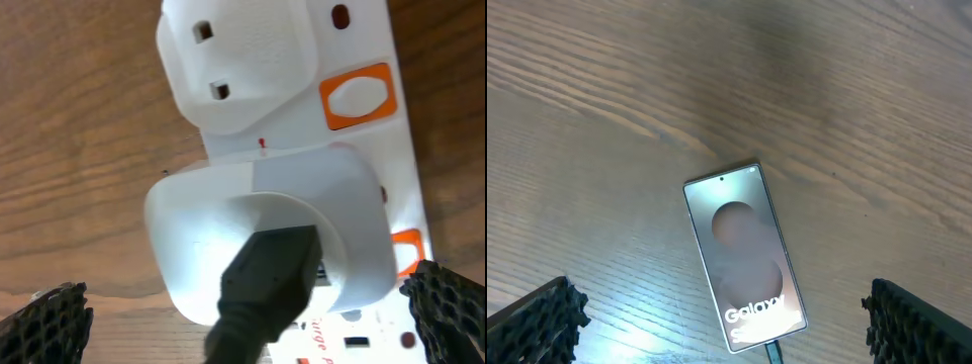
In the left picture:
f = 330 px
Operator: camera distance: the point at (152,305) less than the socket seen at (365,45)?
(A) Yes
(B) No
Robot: B
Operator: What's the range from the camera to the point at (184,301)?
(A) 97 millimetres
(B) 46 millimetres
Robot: A
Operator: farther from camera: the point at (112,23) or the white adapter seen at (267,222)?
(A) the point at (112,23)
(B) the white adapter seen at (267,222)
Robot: A
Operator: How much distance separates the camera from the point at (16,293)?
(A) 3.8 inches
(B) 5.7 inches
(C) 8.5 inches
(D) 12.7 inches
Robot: C
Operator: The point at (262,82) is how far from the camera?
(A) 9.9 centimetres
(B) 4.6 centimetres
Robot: A
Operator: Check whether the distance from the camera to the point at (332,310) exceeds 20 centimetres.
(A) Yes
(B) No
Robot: B
